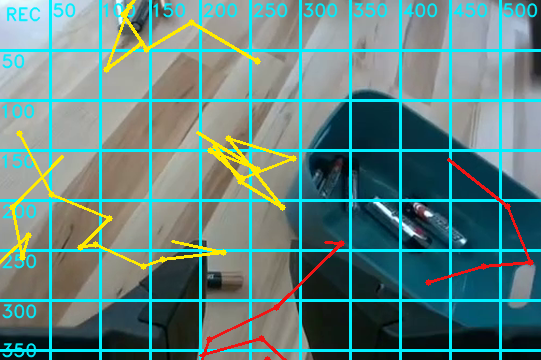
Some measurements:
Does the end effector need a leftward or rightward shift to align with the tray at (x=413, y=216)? Right.
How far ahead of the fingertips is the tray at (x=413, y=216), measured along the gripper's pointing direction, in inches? 5.6 inches.
